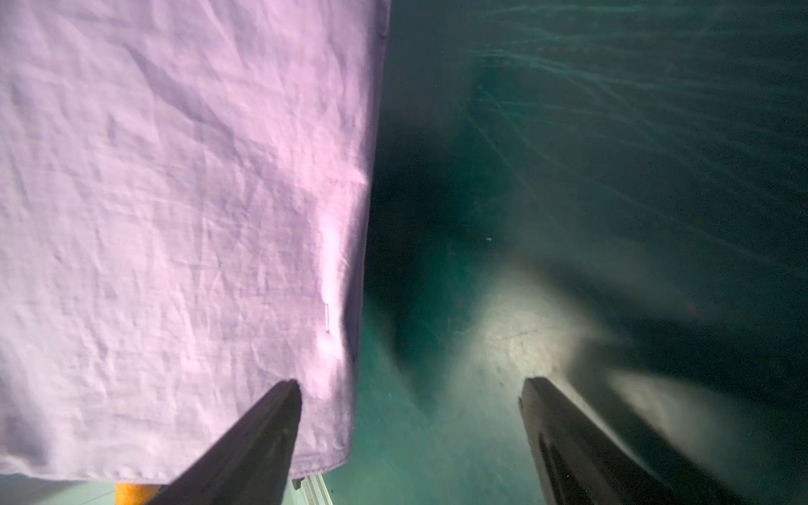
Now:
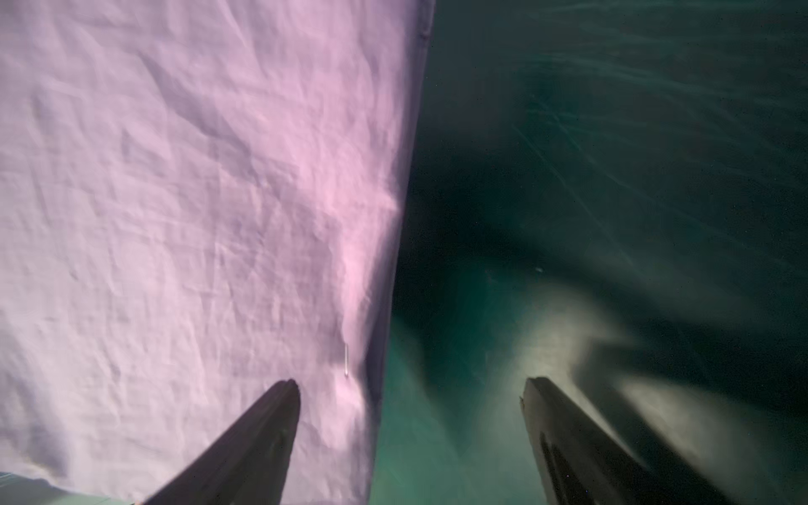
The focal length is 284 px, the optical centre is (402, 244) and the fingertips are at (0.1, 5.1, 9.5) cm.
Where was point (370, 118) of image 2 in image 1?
[340, 105]
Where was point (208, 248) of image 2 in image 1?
[196, 223]
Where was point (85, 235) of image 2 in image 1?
[69, 217]
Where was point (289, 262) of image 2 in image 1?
[272, 234]
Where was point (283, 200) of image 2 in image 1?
[264, 178]
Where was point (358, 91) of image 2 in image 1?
[329, 82]
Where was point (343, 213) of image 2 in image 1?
[319, 188]
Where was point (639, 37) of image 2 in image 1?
[557, 35]
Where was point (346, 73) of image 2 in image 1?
[318, 66]
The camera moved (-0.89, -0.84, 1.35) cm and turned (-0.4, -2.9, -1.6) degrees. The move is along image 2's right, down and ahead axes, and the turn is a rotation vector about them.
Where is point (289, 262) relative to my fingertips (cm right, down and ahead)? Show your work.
In image 1: (272, 234)
Lens distortion: small, but non-square pixels can throw off triangulation
Depth by eye ≈ 11.0 cm
Right of the camera = (x - centre x) × depth / focal length = (289 - 402) × 11.0 / 284 = -4.4 cm
Down from the camera = (y - centre y) × depth / focal length = (262 - 244) × 11.0 / 284 = 0.7 cm
From the fingertips = (right, down, depth) - fingertips = (-4.4, 0.7, 11.0) - (0.1, 5.1, 9.5) = (-4.5, -4.4, 1.5) cm
Between the fingers? no
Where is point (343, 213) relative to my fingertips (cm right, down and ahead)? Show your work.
In image 1: (319, 188)
Lens distortion: small, but non-square pixels can throw off triangulation
Depth by eye ≈ 10.1 cm
Right of the camera = (x - centre x) × depth / focal length = (343 - 402) × 10.1 / 284 = -2.1 cm
Down from the camera = (y - centre y) × depth / focal length = (213 - 244) × 10.1 / 284 = -1.1 cm
From the fingertips = (right, down, depth) - fingertips = (-2.1, -1.1, 10.1) - (0.1, 5.1, 9.5) = (-2.2, -6.2, 0.6) cm
Between the fingers? no
